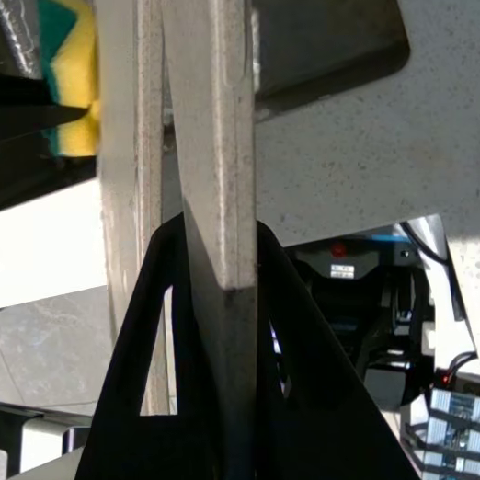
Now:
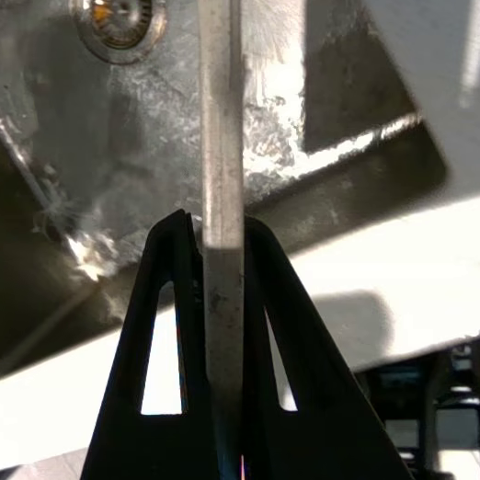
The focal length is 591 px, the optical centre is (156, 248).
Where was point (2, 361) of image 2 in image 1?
out of view
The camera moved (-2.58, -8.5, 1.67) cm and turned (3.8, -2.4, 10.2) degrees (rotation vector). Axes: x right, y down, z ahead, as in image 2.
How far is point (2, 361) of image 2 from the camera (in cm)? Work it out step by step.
In image 1: out of view, so can't triangulate
Estimated depth: about 66.0 cm
